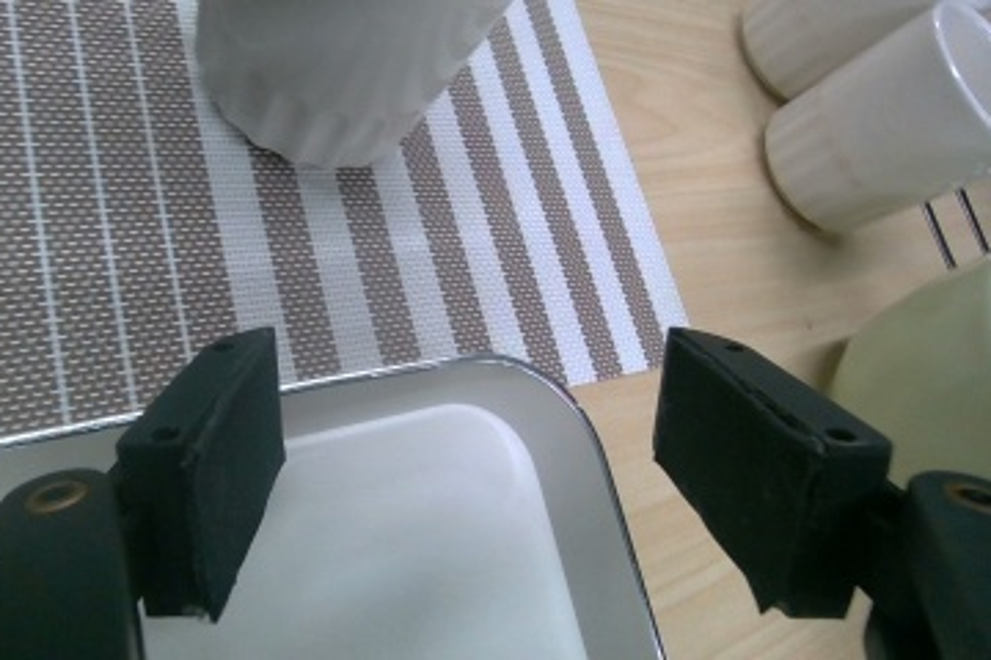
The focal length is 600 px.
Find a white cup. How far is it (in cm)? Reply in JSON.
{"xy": [882, 136], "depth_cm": 21.3}
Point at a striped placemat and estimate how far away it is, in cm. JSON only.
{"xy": [67, 226], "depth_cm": 13.3}
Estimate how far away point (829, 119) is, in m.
0.226
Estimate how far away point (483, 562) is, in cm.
14.8
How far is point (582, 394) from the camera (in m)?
0.180
